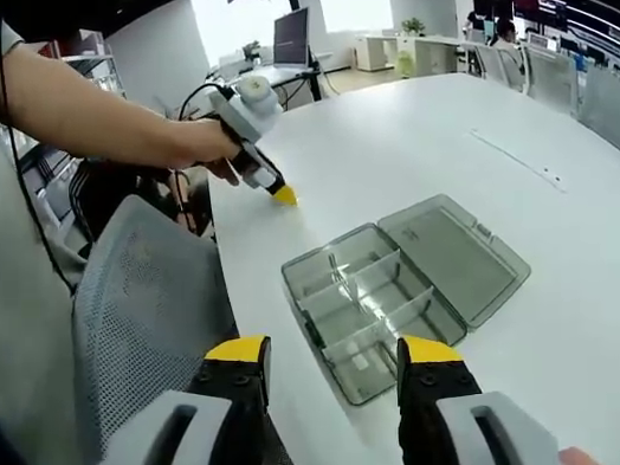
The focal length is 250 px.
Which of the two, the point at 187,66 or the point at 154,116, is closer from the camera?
the point at 154,116

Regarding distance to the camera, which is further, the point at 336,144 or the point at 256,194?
the point at 336,144

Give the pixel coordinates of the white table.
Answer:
(588, 260)

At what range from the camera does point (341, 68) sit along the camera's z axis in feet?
13.29

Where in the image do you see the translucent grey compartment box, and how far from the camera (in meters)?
(383, 301), 0.257 meters

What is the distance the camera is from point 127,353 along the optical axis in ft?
0.56

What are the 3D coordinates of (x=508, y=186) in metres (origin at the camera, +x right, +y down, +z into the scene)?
(0.338, -0.078, 0.323)

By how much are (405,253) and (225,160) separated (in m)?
0.26

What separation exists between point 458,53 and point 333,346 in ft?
15.99

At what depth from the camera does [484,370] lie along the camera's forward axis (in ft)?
0.56

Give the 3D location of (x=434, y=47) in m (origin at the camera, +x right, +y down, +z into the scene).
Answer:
(1.976, -3.002, 2.840)

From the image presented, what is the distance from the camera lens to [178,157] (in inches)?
10.96

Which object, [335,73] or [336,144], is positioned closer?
[336,144]

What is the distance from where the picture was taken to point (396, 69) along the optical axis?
3372mm

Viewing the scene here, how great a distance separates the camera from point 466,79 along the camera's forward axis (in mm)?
786

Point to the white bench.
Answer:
(543, 117)

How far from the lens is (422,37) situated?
9.164 ft

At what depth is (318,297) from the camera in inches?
9.07

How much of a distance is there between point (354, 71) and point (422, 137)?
4658mm

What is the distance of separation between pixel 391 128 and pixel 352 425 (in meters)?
0.57
